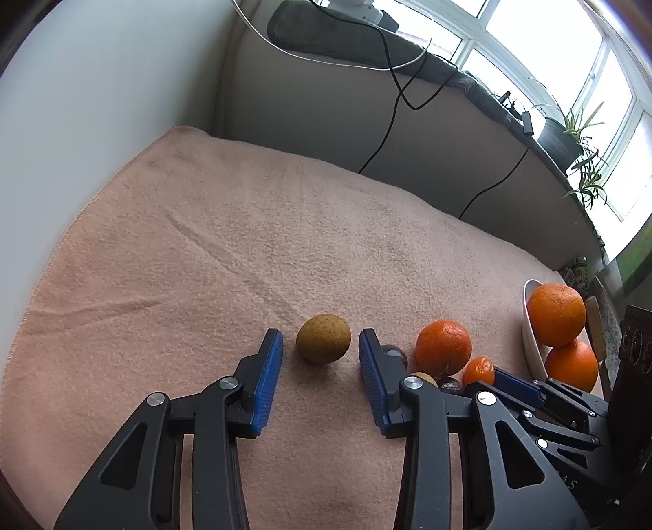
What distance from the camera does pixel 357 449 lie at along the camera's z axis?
0.099 m

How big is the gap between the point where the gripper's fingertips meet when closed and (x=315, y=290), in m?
0.031

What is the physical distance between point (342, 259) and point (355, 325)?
0.050 m

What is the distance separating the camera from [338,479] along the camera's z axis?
0.087 metres

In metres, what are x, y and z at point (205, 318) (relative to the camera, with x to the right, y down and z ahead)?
(-0.059, 0.024, 0.116)

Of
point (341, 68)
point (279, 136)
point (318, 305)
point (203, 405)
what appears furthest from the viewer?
point (279, 136)

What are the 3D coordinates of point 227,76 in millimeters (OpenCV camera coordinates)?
(-139, -291, 271)

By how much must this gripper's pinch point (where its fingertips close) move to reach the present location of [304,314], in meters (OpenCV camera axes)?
(-0.009, -0.011, 0.007)

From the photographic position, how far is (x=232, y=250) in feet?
0.483

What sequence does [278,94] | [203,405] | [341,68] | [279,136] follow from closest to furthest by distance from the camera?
1. [203,405]
2. [341,68]
3. [278,94]
4. [279,136]

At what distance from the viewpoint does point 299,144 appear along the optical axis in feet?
1.186

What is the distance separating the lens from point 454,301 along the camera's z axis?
0.192 meters

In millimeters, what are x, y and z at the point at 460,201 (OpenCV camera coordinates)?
(275, -138, 426)

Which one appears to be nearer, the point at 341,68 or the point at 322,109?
the point at 341,68

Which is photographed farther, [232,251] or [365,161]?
[365,161]

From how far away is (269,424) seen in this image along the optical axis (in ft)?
0.316

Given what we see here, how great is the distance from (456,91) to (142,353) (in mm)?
470

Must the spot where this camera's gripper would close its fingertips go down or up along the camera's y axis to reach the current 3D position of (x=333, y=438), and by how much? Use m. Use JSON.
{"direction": "down", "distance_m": 0.045}

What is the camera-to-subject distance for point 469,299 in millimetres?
202

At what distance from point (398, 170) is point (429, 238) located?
0.209 m

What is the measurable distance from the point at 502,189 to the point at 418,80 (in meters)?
0.287

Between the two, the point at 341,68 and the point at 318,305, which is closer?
the point at 318,305

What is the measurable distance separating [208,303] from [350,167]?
13.50 inches

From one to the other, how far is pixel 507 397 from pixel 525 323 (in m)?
0.121

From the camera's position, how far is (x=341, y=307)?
150 millimetres

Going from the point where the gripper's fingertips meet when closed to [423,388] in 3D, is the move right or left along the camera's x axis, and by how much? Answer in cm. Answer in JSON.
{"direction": "right", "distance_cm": 3.4}

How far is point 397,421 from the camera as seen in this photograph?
0.063 m
